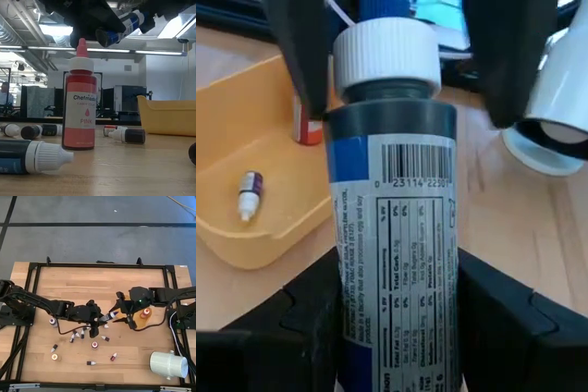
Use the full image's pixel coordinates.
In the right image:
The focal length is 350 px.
Is the blue-labelled dropper bottle near (394, 207) further back in the scene than the spot at pixel (204, 311)?
Answer:
No.
Find the distance between the spot at pixel (513, 316) and the camera.
Answer:
Depth: 66 millimeters.
Does the spot at pixel (305, 261) or the spot at pixel (539, 137) sit farther from the camera?
Answer:
The spot at pixel (539, 137) sits farther back.
Distance of the spot at pixel (439, 345) from camera < 40 millimeters?
Answer:
No.
How far off is the spot at pixel (495, 276) from whoever took this picture?
Answer:
I'd say 84 millimeters.
